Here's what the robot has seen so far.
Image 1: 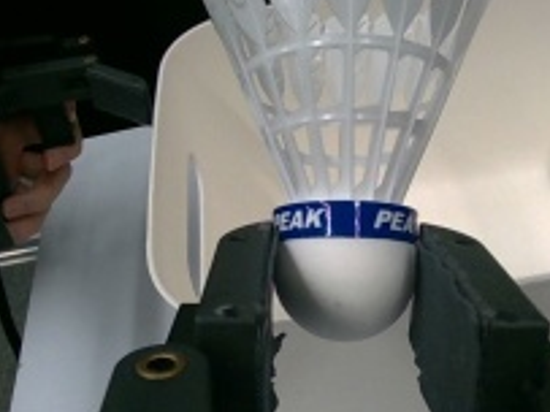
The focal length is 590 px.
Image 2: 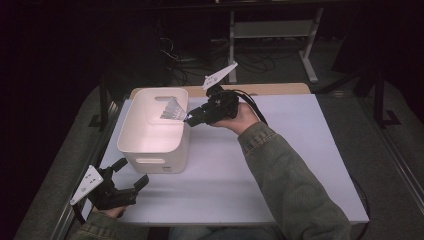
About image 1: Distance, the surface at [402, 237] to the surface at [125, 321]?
12.3 in
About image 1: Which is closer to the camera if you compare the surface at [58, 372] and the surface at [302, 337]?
the surface at [302, 337]
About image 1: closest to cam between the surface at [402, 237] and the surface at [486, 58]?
the surface at [402, 237]
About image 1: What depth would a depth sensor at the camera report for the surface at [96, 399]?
13.3 in
